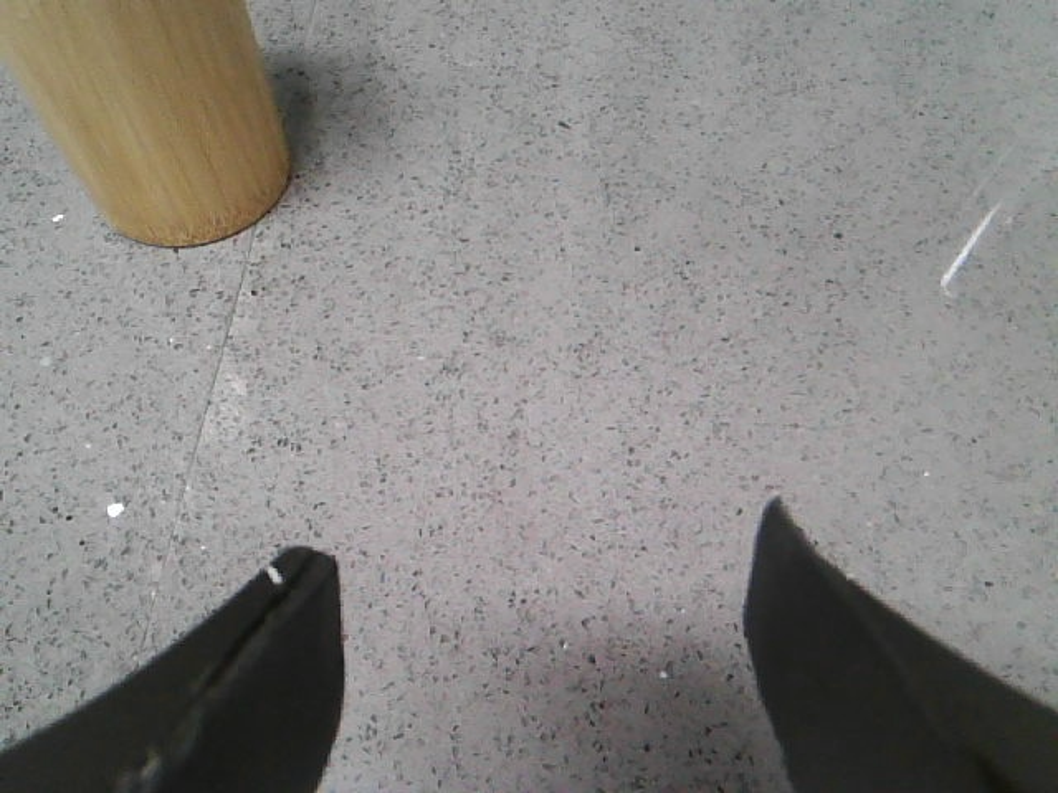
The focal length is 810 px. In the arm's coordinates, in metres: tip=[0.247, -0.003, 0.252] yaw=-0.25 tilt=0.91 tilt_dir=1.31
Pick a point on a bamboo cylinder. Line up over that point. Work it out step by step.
Bamboo cylinder: pixel (149, 109)
Spot straight below the gripper: (543, 745)
Gap right in the image ≈ -0.123 m
Gap up in the image ≈ 0.180 m
Image right, in the arm's axes = (cos(yaw), sin(yaw)) = (cos(-0.25), sin(-0.25)) = (0.969, -0.247)
Image up, in the arm's axes = (-sin(yaw), cos(yaw)) = (0.247, 0.969)
Move = gap right × image right + gap up × image up = -0.123 × (0.969, -0.247) + 0.180 × (0.247, 0.969) = (-0.075, 0.205) m
New position = tip + move = (0.247, -0.003) + (-0.075, 0.205) = (0.172, 0.202) m
Distance to move = √((-0.075)² + 0.205²) = 0.218 m
Lined up before moving (within 0.02 m)? 0.218 ≥ 0.02, so no
